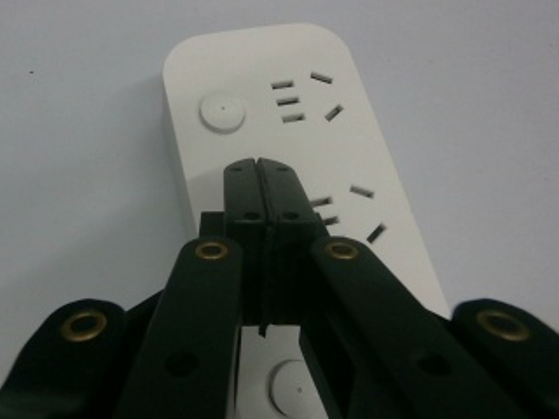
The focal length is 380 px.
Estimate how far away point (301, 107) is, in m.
0.126
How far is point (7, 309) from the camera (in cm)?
12.5
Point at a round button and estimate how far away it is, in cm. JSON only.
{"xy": [222, 109], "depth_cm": 12.2}
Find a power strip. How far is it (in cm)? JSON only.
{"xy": [266, 91], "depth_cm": 12.7}
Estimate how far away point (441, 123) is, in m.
0.168
